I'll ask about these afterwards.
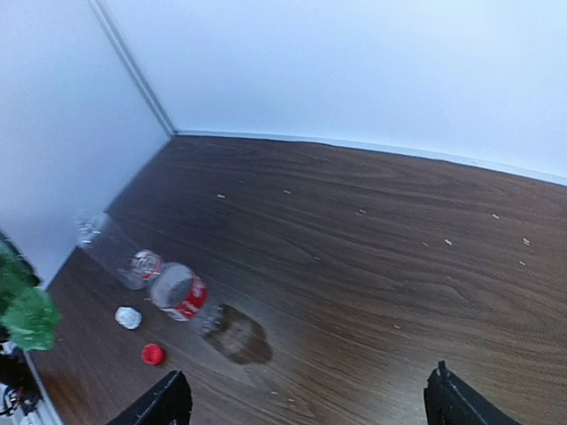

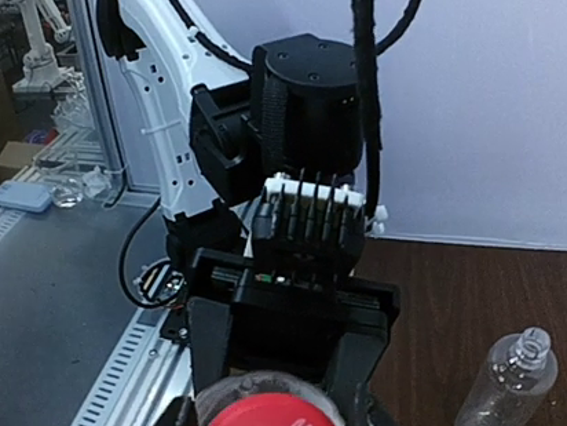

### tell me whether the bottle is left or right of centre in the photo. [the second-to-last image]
left

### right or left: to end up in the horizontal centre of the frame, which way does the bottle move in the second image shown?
left

